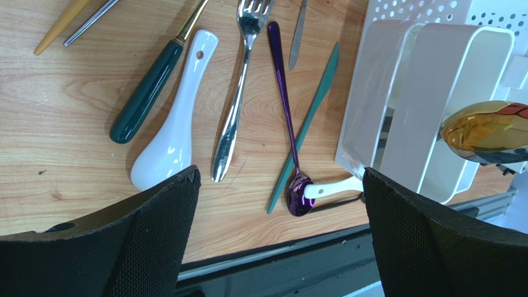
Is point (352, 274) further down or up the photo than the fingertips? down
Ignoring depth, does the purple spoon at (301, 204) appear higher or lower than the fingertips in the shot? lower
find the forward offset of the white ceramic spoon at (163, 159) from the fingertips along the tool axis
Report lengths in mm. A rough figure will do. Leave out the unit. 49
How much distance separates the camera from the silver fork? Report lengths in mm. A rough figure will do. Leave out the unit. 231
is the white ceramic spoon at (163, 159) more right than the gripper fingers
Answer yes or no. no
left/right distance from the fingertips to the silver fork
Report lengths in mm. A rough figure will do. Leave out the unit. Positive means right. -22
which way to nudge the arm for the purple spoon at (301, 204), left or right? right
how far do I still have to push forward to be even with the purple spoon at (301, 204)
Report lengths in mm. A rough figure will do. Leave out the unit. 73
